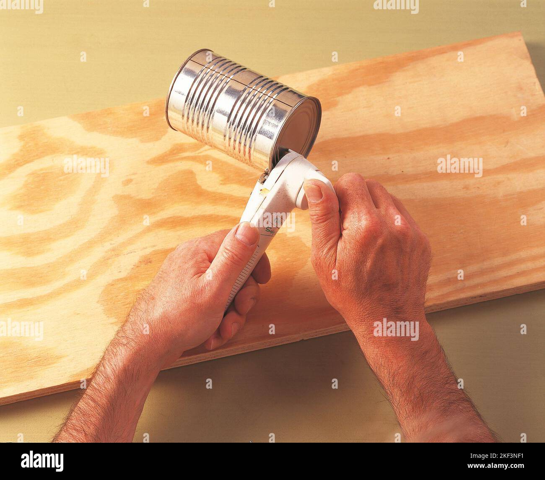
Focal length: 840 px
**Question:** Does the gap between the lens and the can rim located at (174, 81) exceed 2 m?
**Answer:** no

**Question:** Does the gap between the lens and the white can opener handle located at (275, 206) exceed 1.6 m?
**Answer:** no

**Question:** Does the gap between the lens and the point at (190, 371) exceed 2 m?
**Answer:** no

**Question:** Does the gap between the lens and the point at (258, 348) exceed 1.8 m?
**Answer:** no

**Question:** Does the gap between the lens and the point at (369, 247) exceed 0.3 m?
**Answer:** yes

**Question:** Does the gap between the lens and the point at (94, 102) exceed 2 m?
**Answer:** no

